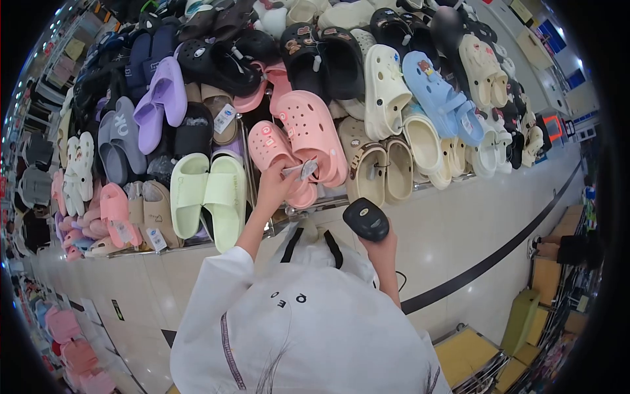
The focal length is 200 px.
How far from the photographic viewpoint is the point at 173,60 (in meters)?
0.38

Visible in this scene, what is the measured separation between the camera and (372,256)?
37.0 centimetres

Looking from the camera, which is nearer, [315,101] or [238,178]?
[315,101]

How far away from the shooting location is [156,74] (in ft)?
1.18

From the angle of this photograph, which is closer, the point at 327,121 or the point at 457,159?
the point at 327,121

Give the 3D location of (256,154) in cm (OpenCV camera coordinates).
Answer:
(-12.1, -11.2, 50.4)

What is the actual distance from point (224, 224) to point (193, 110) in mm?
329

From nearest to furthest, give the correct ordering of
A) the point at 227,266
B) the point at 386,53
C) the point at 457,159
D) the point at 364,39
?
the point at 227,266
the point at 386,53
the point at 364,39
the point at 457,159

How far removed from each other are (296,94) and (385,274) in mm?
437

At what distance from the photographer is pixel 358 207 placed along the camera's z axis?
39.3 centimetres

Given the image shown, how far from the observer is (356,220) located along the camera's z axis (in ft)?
1.27

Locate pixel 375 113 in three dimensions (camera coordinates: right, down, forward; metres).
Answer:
(0.165, -0.194, 0.411)

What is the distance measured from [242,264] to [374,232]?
0.26 meters

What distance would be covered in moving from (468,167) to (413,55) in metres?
0.49

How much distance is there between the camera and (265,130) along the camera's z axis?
49.0 centimetres

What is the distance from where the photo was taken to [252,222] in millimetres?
367

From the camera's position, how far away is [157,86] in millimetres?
423

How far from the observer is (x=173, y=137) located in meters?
0.46

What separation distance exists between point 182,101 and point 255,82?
20.4 centimetres

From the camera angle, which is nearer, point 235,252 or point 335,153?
point 235,252

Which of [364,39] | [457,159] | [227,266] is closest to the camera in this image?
[227,266]

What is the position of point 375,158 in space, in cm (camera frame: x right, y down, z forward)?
(19.4, -10.5, 51.1)

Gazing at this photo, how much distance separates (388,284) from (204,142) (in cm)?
56.2
